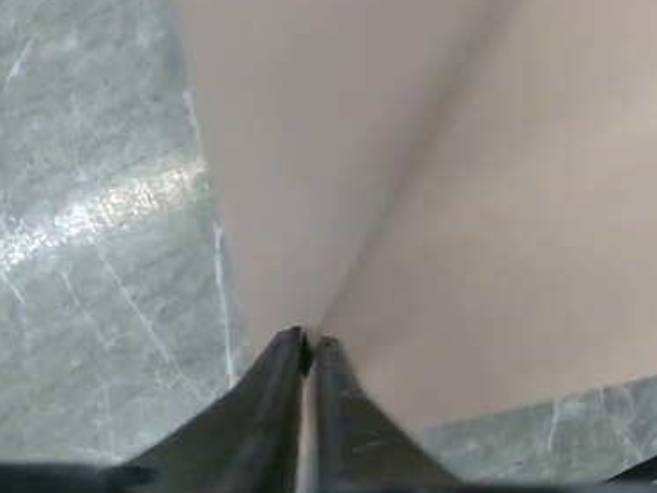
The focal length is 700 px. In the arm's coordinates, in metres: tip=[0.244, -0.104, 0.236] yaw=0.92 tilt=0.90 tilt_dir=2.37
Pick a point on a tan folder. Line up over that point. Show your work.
Tan folder: pixel (415, 91)
Where the gripper would land: (266, 300)
Offset right in the picture ≈ 0.052 m
Offset up in the picture ≈ 0.086 m
Picture right, in the arm's axes = (cos(yaw), sin(yaw)) = (cos(0.92), sin(0.92)) = (0.606, 0.796)
Picture up, in the arm's axes = (-sin(yaw), cos(yaw)) = (-0.796, 0.606)
Move = offset right * picture right + offset up * picture up = 0.052 * (0.606, 0.796) + 0.086 * (-0.796, 0.606) = (-0.037, 0.094) m
Goal = tip + move = (0.244, -0.104) + (-0.037, 0.094) = (0.207, -0.010) m
Length of the move = sqrt((-0.037)^2 + 0.094^2) = 0.101 m
Already lined up (within 0.02 m)? 0.101 >= 0.02, so no
